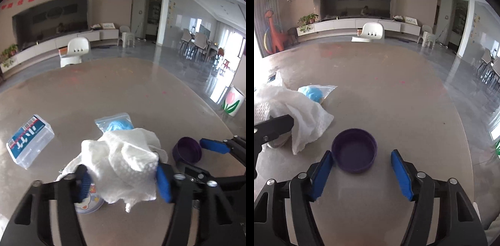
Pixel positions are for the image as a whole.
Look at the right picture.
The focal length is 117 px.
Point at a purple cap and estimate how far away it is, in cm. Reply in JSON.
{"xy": [354, 152], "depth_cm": 12.1}
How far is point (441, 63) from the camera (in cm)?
137.6
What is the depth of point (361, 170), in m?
0.105
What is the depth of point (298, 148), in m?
0.119
